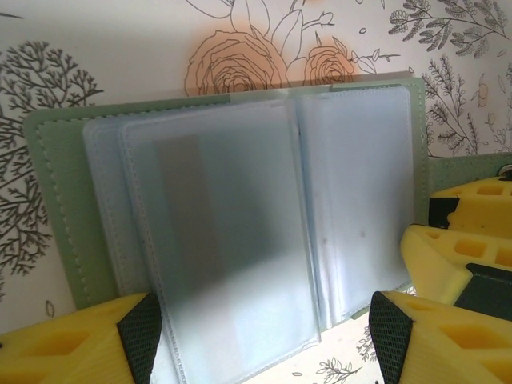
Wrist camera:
Question: Needed: the hand-frame displacement taking the fingertips to the greyish card seen at (x=196, y=217).
Answer: 2.1cm to the left / 2.3cm up / 1.5cm forward

